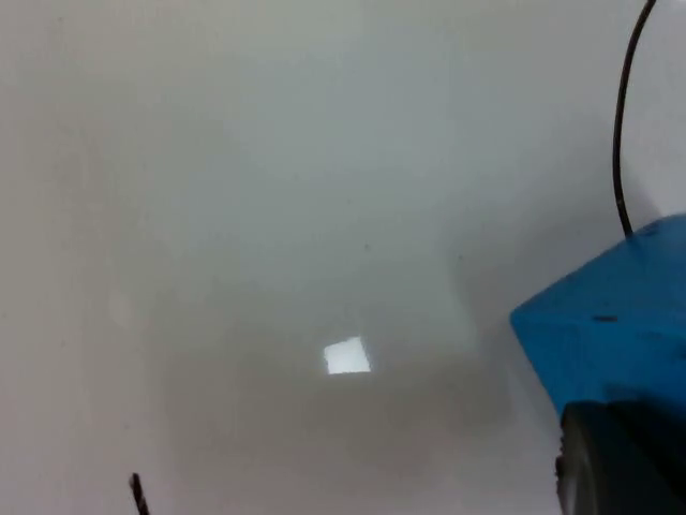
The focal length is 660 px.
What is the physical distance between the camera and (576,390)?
0.13 meters

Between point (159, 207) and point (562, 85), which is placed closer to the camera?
point (159, 207)

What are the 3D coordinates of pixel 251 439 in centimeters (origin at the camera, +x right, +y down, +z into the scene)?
(-1.9, 3.4, 13.0)

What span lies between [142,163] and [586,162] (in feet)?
0.33

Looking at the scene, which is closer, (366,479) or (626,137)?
(366,479)

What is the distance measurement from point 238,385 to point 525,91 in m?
0.09

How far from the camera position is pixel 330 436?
0.443 feet

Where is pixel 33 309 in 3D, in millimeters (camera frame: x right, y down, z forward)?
(-57, 7, 120)

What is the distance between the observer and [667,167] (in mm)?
163

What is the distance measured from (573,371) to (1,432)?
10.6cm

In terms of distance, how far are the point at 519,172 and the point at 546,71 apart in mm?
25

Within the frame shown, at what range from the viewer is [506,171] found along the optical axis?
15.0cm

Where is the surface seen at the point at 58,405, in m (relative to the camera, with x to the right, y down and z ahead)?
(-0.053, 0.025, 0.121)

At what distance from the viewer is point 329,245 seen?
0.450 ft

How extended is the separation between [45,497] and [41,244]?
0.05 m

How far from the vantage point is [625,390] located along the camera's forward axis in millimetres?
112

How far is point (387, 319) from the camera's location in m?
0.14

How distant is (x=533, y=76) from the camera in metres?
0.15

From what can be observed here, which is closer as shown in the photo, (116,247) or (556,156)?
(116,247)

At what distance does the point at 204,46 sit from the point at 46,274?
0.05 m

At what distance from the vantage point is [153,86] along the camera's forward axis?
12.9 centimetres
